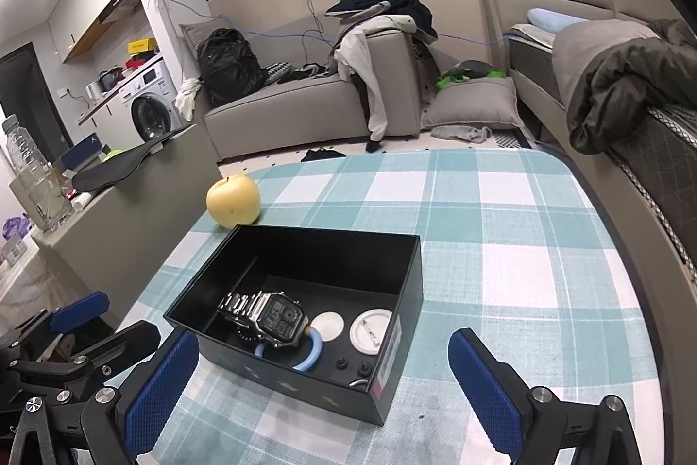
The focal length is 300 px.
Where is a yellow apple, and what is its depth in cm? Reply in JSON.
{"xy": [234, 200], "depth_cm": 37.1}
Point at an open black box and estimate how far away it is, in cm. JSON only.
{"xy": [365, 397], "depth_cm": 13.7}
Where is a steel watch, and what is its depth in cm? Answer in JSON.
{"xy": [268, 317], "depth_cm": 22.4}
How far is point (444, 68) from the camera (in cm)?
148.2
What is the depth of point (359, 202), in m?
0.385
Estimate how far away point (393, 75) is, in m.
1.100
